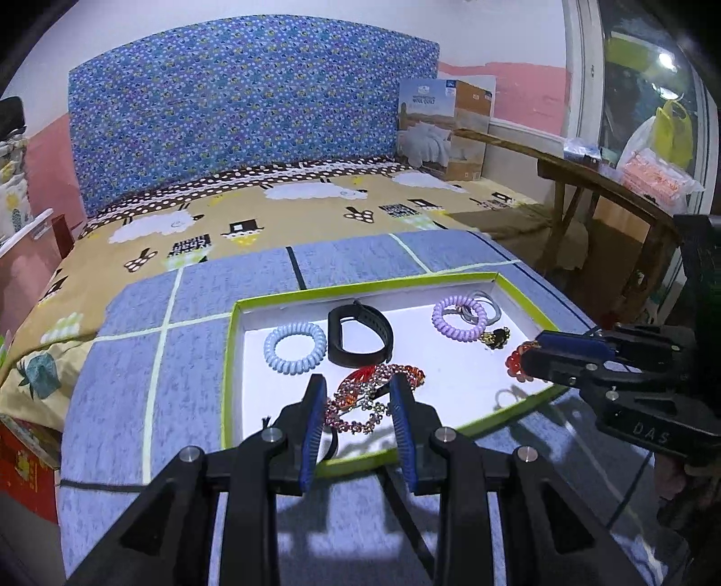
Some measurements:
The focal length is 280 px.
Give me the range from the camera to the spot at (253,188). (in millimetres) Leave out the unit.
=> 916
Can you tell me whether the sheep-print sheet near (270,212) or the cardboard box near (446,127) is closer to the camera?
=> sheep-print sheet
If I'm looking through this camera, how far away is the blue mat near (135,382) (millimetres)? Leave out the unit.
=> 179
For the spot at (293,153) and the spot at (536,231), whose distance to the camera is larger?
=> spot at (293,153)
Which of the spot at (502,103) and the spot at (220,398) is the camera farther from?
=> spot at (502,103)
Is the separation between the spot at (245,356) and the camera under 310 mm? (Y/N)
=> Y
